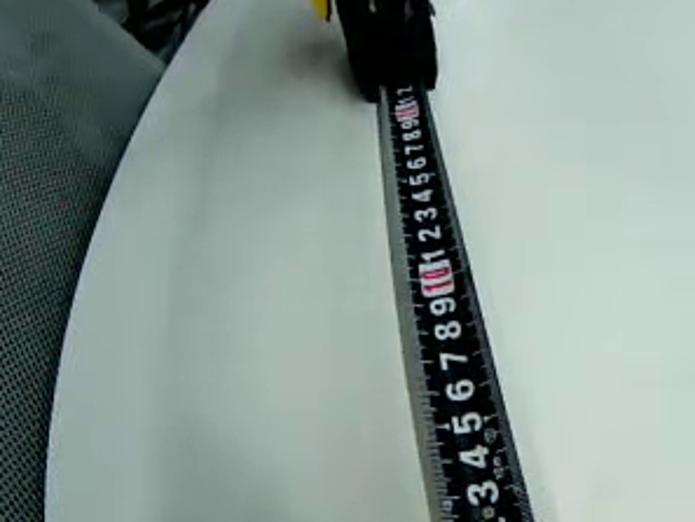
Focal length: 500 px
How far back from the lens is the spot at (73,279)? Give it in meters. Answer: 0.275 m.
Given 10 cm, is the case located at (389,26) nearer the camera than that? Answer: No.
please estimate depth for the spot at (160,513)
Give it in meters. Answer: 0.153 m.
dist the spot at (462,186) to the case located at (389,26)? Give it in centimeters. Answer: 8.9 cm.
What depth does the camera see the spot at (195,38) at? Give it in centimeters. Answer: 41.9 cm.
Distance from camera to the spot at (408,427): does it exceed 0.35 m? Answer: No.
